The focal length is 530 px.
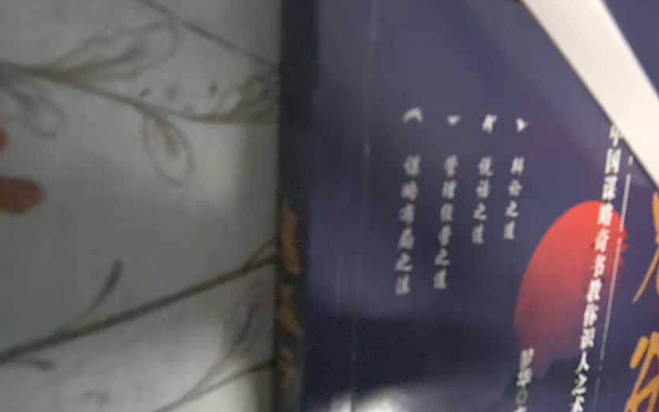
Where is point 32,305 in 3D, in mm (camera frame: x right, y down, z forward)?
(-35, 12, 75)

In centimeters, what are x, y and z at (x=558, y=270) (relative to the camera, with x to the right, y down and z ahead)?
(4.6, 1.2, 9.8)

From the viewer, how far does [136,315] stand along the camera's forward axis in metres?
0.081

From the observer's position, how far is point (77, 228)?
0.247 ft

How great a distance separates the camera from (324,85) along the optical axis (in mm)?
71

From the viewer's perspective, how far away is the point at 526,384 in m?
0.100

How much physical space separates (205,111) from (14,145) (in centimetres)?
2.1

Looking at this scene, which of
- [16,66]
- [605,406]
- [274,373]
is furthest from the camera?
[605,406]

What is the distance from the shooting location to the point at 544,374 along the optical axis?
0.338 ft

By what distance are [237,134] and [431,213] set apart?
30mm

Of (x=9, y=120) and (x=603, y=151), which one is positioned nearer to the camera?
(x=9, y=120)

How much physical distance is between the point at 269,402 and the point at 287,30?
5.7cm

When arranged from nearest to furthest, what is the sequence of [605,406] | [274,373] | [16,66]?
1. [16,66]
2. [274,373]
3. [605,406]

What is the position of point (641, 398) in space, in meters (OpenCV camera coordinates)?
(0.090, 0.053, 0.135)

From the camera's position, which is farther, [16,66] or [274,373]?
[274,373]

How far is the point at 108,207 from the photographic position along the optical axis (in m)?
0.076

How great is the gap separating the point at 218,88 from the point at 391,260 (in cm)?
3.3

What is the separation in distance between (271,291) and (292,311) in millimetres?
14

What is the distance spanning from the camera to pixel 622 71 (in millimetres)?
94

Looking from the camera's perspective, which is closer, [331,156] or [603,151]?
[331,156]

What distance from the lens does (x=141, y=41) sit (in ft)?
0.243

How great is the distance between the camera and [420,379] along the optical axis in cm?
8.6
